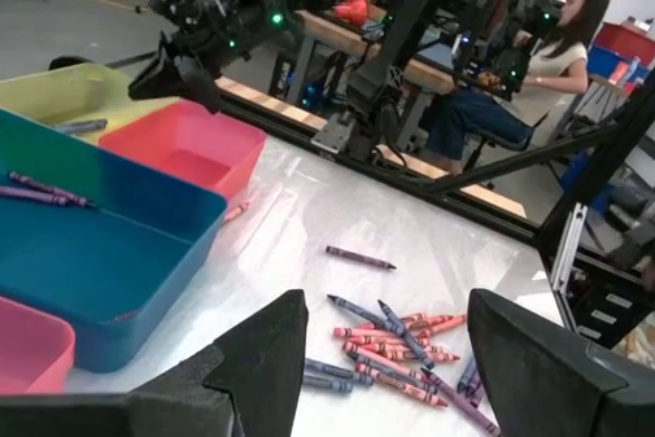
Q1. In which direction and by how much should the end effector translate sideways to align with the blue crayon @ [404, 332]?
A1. 4.8 centimeters to the right.

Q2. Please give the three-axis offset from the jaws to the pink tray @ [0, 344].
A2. 23.9 centimeters to the left, then 10.3 centimeters down, then 13.6 centimeters forward.

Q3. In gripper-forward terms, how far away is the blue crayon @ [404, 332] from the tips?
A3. ~28.8 centimeters.

